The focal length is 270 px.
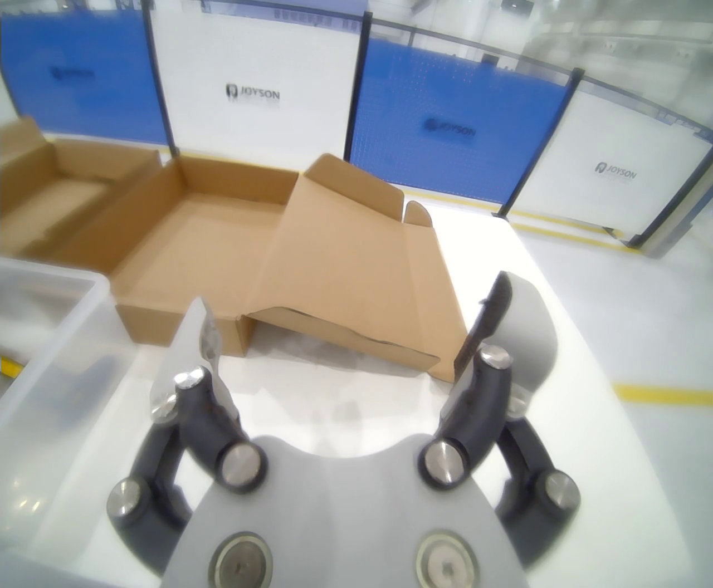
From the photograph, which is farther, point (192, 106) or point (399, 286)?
point (192, 106)

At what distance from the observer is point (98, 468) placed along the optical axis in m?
0.201

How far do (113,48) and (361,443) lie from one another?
2985 mm

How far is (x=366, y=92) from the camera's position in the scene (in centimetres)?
192.1

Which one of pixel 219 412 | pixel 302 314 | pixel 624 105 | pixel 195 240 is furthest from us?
pixel 624 105

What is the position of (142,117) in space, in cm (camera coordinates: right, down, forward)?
(-170.7, -138.5, 213.8)

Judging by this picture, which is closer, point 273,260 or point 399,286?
point 273,260

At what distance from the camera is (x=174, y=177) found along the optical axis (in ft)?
1.457

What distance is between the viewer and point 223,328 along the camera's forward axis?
24.9 cm

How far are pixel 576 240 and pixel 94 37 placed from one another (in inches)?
172.98

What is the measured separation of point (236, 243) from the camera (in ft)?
1.344

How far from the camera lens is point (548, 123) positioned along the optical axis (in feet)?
6.548

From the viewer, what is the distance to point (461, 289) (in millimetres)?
413

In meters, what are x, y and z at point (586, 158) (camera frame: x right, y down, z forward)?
(2.091, -1.081, 2.178)

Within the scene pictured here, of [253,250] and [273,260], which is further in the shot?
[253,250]

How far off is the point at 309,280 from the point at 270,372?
0.345 ft

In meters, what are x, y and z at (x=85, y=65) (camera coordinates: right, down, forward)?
(-2.019, -1.686, 1.858)

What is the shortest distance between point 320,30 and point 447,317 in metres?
2.206

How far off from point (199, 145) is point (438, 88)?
1.996 meters

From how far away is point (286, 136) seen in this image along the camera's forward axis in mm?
2187

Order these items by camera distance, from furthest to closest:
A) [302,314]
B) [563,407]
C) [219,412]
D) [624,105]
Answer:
[624,105], [563,407], [302,314], [219,412]

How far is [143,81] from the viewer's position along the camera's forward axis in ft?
6.387

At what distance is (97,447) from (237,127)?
2.507 metres
